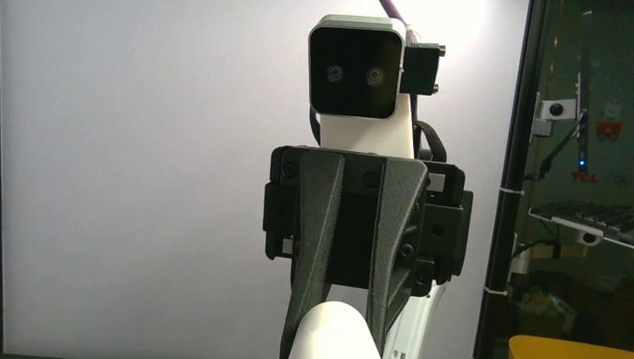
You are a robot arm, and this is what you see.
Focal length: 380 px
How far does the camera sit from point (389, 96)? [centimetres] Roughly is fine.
18 cm

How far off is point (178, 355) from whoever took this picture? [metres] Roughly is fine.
0.79 m

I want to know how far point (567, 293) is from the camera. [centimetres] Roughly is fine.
222 cm

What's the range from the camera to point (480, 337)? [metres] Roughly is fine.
0.76 m

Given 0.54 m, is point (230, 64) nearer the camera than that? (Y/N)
N

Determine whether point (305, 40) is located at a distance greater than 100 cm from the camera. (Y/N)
N

